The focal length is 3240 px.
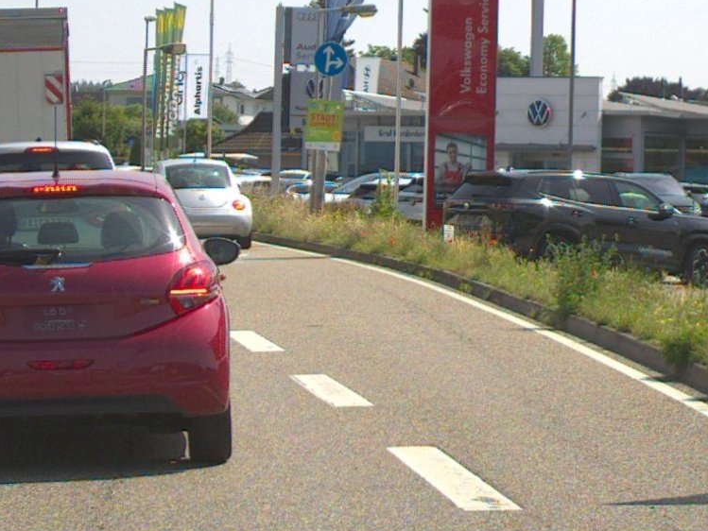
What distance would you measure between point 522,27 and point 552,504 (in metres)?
36.4

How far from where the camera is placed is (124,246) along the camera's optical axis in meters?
15.5

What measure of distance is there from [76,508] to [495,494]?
1.88 metres

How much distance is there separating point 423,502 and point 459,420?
4222mm

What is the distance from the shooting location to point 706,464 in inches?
622

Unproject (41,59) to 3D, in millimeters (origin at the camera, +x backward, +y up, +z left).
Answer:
(-46396, 2946, 4497)

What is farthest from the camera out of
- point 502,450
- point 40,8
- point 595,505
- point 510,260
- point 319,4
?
point 319,4

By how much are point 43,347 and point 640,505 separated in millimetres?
3042

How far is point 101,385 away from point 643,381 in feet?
23.0

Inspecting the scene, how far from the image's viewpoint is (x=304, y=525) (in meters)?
13.4

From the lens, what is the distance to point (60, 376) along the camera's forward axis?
602 inches

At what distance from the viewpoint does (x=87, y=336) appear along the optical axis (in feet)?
50.4

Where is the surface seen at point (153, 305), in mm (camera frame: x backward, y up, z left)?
(-15427, -188, 957)

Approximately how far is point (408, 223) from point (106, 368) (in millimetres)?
31373

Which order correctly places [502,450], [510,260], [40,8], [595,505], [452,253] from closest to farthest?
[595,505] → [502,450] → [510,260] → [452,253] → [40,8]

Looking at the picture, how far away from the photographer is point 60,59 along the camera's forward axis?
4644cm

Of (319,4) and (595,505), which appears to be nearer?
(595,505)

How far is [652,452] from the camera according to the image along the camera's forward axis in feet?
54.3

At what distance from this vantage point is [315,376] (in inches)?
894

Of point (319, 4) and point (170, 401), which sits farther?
point (319, 4)

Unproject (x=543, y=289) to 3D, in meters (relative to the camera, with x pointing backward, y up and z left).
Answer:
(-32.85, -0.24, -1.92)

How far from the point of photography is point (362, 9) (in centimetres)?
6258
